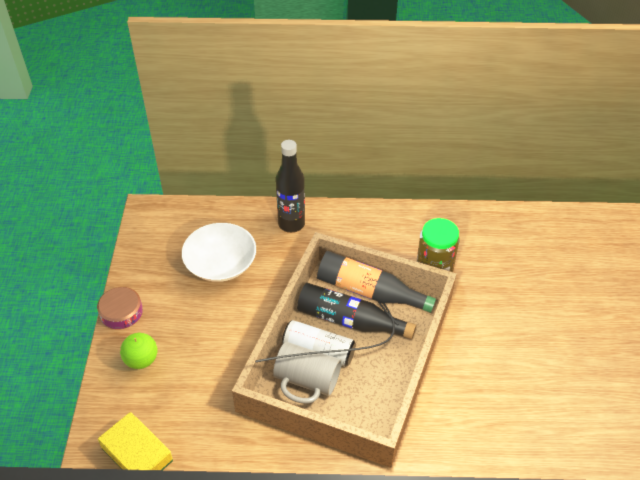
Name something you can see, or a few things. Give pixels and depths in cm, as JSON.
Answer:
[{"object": "can", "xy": [319, 340], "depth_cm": 152.3}, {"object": "bowl", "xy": [219, 251], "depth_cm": 173.0}]

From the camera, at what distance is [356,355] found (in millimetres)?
1562

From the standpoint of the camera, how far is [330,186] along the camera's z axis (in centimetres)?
224.6

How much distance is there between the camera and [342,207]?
1820mm

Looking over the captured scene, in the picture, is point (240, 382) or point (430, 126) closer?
point (240, 382)

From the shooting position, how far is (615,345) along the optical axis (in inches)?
62.27

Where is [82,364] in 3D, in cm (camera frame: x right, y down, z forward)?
(-75.5, 39.6, 258.2)

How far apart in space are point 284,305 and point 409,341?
0.26 metres

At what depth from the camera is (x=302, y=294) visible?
158.6 cm

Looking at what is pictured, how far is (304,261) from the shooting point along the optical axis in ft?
5.32

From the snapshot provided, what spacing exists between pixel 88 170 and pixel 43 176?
17.1 centimetres

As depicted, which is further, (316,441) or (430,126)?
(430,126)

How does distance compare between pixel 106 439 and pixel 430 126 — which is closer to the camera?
pixel 106 439

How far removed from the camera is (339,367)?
1.52 meters

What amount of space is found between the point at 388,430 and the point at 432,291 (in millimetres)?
322

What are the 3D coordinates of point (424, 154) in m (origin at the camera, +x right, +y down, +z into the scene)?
(0.276, -0.226, 2.147)

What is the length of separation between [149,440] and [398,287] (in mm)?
537

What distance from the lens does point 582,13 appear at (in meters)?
3.83
